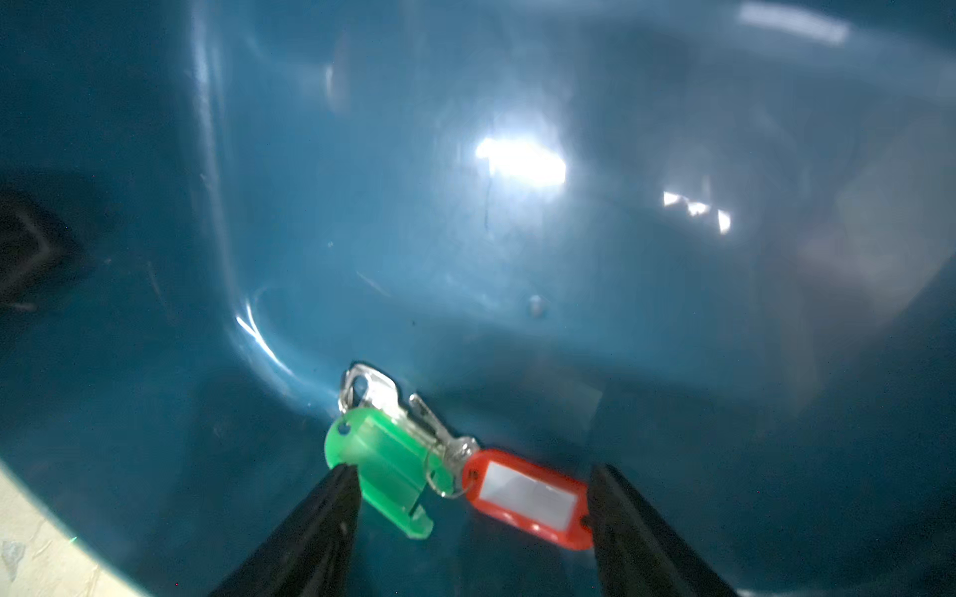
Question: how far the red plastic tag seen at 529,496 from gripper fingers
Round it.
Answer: roughly 0.02m

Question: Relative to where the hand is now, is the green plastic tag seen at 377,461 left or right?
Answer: left

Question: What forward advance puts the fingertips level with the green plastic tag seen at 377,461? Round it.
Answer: roughly 0.01m

